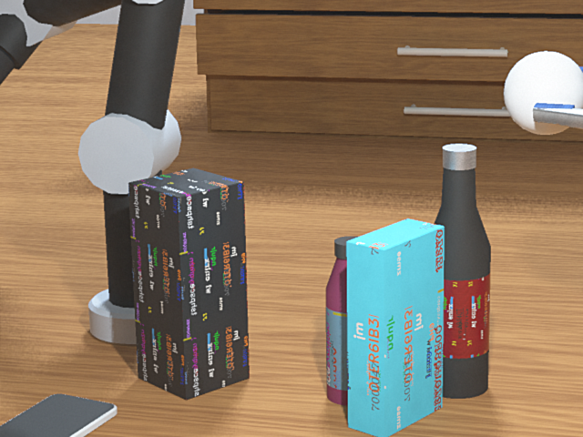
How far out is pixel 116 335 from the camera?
4.908 ft

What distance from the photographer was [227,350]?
4.537ft

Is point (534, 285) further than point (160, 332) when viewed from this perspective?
Yes

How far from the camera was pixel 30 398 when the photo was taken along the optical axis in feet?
4.506

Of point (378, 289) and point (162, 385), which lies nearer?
point (378, 289)

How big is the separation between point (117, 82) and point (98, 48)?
1897 mm

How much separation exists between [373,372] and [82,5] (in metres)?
0.535

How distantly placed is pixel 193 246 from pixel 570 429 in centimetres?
37.2

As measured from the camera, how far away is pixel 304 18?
2.279 m

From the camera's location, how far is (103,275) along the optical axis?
5.662ft

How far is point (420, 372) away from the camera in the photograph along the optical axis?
1297 millimetres

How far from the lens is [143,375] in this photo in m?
1.407

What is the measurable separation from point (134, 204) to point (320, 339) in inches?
10.55

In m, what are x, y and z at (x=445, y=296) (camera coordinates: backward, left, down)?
(-1.329, -0.140, 0.071)

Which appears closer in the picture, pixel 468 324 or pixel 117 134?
pixel 468 324

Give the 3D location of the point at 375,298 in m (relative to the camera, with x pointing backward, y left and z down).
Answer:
(-1.241, -0.071, 0.067)

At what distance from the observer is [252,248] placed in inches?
71.51

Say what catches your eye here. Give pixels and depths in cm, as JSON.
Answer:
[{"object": "ball", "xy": [542, 87], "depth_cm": 114.8}, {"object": "bottle", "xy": [464, 278], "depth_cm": 132.1}]
